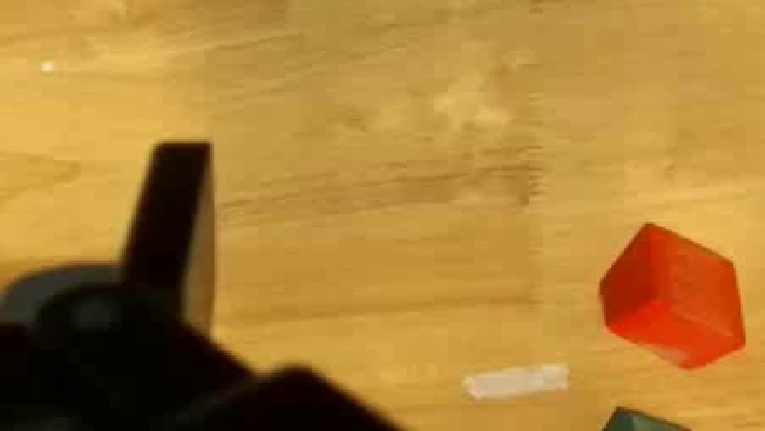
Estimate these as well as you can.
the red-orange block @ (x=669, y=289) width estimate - 5.2 cm
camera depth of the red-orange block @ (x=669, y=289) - 44.9 cm
